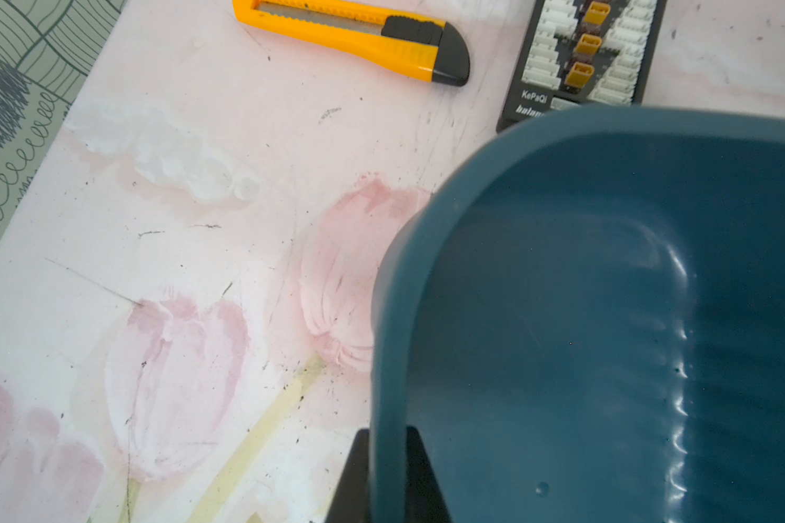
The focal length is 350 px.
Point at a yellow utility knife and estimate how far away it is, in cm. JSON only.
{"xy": [415, 44], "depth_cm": 20.8}
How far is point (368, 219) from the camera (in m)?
0.21
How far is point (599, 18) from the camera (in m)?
0.20
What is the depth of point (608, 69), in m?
0.19
